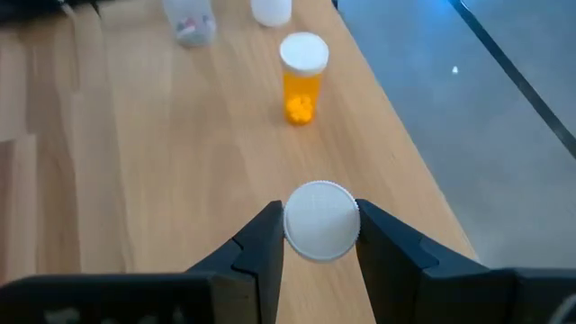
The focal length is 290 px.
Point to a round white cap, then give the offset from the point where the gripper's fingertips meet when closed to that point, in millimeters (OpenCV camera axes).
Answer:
[320, 220], offset (-2, 1, -14)

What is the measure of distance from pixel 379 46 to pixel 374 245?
1.657m

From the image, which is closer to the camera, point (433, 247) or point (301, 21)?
point (433, 247)

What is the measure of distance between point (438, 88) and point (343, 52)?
4.662 ft

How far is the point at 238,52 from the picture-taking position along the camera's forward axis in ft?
0.762

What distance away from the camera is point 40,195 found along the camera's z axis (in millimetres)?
331

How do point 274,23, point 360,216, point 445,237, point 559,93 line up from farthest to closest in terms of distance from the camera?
point 559,93
point 274,23
point 445,237
point 360,216

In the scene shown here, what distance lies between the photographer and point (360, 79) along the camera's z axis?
0.226 meters

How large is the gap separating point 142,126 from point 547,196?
5.255ft

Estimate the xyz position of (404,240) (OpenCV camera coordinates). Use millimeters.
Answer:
(28, 19, 72)

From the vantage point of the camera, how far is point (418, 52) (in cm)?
153.7

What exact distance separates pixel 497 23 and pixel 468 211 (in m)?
1.164

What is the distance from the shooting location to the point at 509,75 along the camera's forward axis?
149.9 centimetres

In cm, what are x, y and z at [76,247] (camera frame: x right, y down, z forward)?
(-23.4, 9.2, 30.9)

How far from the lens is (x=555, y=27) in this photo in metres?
1.638

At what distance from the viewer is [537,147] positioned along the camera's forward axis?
1339 mm

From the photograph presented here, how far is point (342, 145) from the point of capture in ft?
0.666
